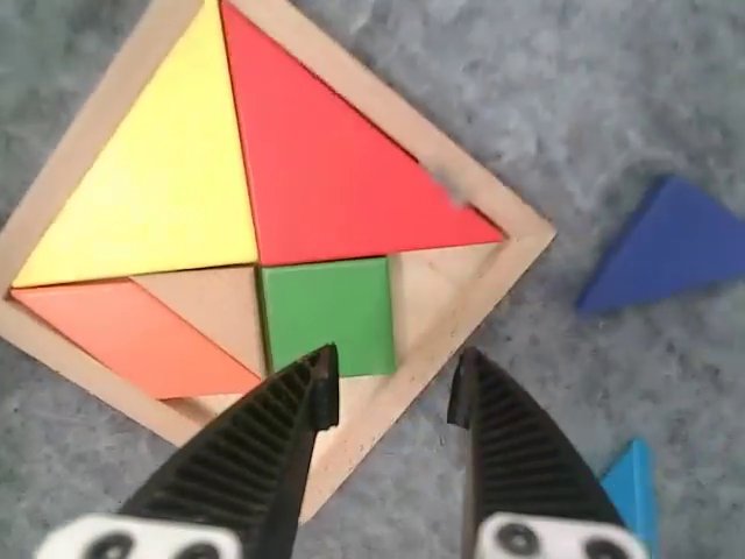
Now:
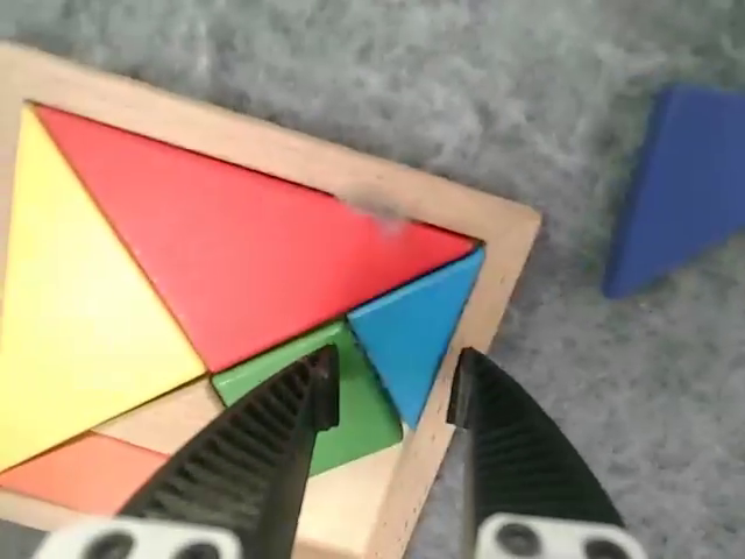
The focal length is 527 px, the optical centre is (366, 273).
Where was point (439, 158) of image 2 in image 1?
[496, 164]
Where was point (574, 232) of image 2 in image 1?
[568, 256]
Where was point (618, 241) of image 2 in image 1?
[597, 272]
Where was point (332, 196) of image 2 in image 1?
[416, 161]
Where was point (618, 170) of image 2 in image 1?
[613, 222]
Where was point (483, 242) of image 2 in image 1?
[509, 238]
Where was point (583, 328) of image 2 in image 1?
[548, 332]
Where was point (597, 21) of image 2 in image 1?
[635, 113]
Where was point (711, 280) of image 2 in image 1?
[647, 325]
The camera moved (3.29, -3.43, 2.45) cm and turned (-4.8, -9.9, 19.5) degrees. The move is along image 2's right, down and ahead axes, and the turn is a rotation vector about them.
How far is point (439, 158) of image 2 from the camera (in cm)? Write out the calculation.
Match in image 1: (496, 164)
Lens distortion: small
Corrected for the turn = (496, 164) rotated by (4.8, 9.9, -19.5) degrees = (544, 54)
Shift in x = 544 − 439 = 105 px
Pixels from centre = 544 − 366 = 178 px
Depth = (focal length × move right − pixels from centre × move ahead) / shift = (527 × 3.29 − 178 × 2.45) / 105 = (1733.83 − 436.1) / 105 = 1297.73 / 105 = 12.4 cm
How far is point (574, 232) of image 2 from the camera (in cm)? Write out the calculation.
Match in image 1: (568, 256)
Lens distortion: small
Corrected for the turn = (568, 256) rotated by (4.8, 9.9, -19.5) degrees = (655, 119)
Shift in y = 119 − 232 = -113 px
Pixels from centre = 119 − 273 = -154 px
Depth = (focal length × move down − pixels from centre × move ahead) / shift = (527 × (-3.43) − (-154) × 2.45) / (-113) = (-1807.61 − (-377.3)) / (-113) = -1430.31 / (-113) = 12.7 cm
